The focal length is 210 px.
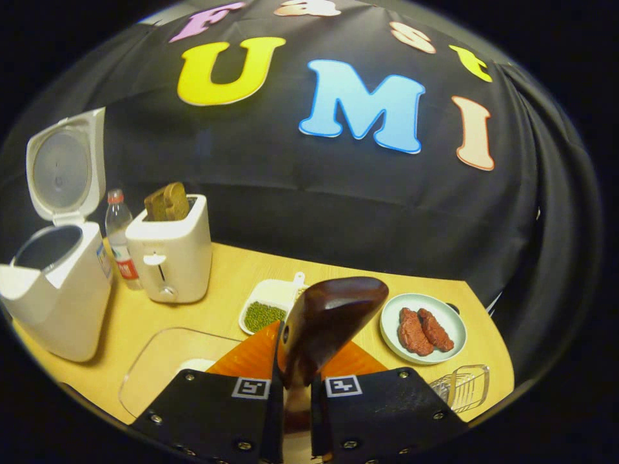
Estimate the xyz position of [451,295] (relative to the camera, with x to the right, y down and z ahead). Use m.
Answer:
(0.377, 0.184, 0.427)

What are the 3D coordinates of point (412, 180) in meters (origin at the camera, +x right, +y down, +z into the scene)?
(0.296, -0.167, 0.522)

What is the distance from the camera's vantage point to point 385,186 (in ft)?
1.751

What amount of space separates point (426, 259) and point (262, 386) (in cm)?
67.8

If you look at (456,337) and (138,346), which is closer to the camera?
(138,346)

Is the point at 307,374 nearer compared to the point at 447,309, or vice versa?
the point at 307,374

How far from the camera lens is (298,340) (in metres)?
0.064

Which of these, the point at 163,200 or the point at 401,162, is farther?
the point at 401,162

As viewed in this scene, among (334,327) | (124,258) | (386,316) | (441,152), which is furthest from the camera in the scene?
(441,152)

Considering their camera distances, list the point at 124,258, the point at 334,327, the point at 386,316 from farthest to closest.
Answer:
the point at 386,316 > the point at 124,258 > the point at 334,327

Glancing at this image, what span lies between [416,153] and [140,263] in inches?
27.11

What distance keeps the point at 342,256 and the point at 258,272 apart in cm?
27.6

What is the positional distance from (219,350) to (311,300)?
276 millimetres

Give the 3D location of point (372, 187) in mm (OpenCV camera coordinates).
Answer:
(172, -136, 536)

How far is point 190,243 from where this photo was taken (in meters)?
0.260

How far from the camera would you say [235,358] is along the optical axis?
0.085 meters

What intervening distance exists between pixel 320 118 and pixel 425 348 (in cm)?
61.6

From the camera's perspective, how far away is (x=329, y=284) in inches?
2.61

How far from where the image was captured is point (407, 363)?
243 mm

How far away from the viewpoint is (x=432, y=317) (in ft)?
1.055

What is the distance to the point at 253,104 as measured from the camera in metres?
0.436

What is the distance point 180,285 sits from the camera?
10.61 inches

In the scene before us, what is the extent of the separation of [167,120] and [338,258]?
2.353 feet
